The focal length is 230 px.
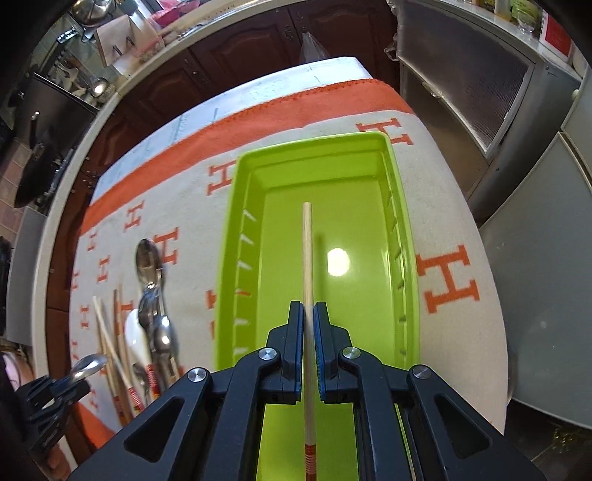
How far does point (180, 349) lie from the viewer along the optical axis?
192mm

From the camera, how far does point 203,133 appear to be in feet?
0.949

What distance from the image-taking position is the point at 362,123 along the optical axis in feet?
0.714

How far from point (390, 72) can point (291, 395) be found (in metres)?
1.099

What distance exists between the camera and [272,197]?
211 mm

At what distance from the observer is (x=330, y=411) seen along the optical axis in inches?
5.68

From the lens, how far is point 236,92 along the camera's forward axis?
31.8cm

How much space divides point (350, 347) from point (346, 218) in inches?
4.92

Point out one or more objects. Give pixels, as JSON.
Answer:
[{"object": "green tray", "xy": [405, 237]}]

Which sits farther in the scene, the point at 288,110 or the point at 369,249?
the point at 288,110

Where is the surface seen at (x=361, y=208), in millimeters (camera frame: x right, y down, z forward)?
(47, -39, 187)

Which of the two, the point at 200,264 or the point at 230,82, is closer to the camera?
the point at 200,264

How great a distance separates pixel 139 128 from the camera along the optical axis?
68.8cm

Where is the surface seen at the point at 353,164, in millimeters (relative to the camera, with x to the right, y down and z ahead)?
(41, -78, 182)

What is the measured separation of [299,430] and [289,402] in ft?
0.387

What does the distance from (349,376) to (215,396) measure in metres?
0.048

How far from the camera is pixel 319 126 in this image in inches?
9.04

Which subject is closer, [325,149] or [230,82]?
[325,149]
